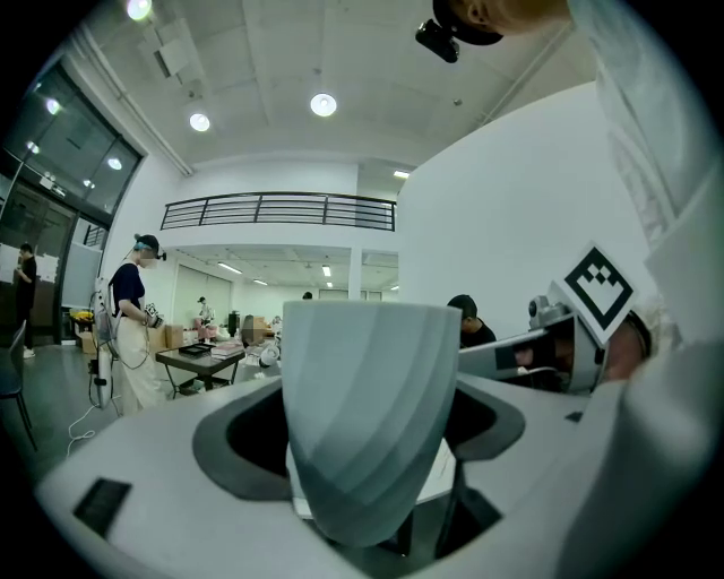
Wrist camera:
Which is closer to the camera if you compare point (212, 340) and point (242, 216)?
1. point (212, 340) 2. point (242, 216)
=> 2
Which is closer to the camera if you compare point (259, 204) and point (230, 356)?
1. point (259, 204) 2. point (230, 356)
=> 2
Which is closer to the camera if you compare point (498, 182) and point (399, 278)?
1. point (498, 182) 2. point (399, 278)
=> 1
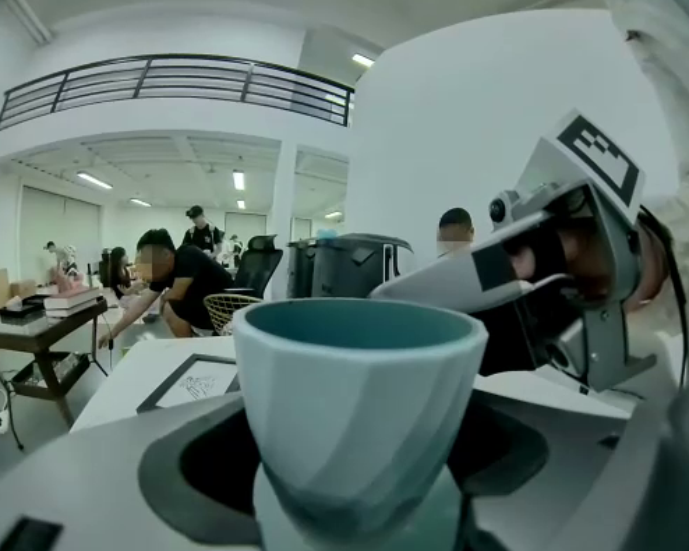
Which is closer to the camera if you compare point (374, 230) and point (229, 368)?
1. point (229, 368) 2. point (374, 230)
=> 1
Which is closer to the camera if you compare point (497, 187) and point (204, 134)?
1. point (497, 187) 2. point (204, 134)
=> 1
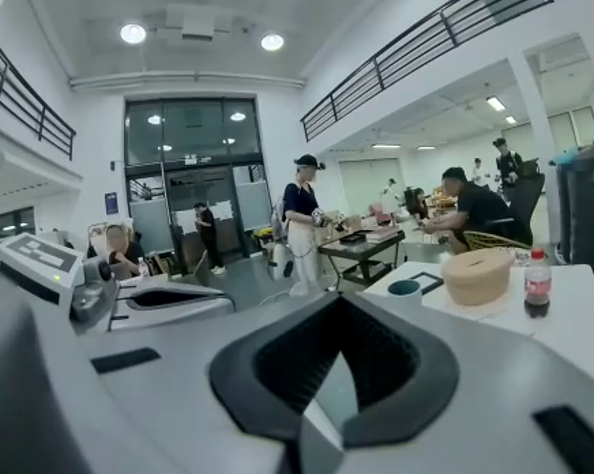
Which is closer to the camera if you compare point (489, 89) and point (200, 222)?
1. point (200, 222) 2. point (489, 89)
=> 2
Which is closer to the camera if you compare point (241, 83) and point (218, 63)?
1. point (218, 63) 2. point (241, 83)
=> 1
